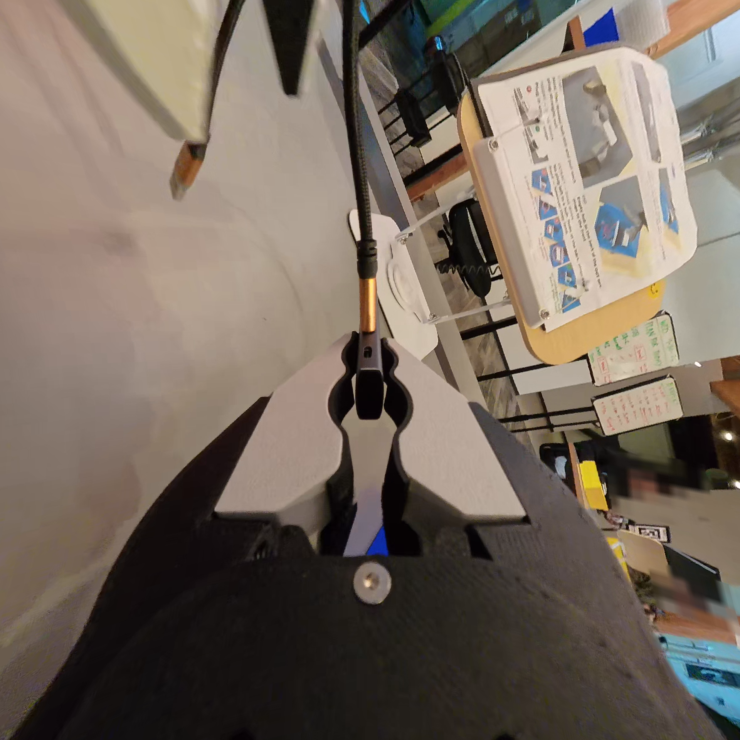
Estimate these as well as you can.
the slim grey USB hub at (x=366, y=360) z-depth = 11 cm.
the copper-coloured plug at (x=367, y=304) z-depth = 12 cm.
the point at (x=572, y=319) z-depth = 39 cm.
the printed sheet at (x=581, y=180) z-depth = 38 cm.
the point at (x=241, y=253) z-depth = 25 cm.
